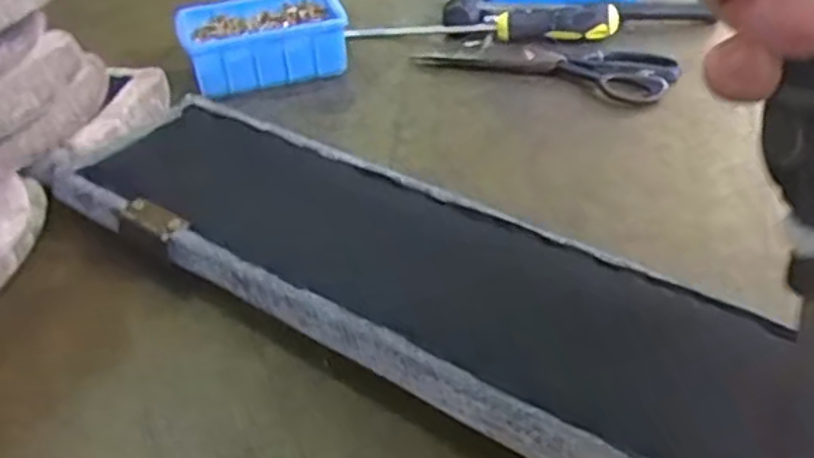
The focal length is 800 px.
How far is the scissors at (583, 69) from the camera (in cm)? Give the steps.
Edge pixels: (412, 60), (679, 77)
Physical size across the view: about 22.9 cm
Apparent size = sqrt((679 - 412)^2 + (77 - 60)^2) = 268 px
Depth = focal length * physical size / apparent size = 800 * 22.9 / 268 = 68.4 cm
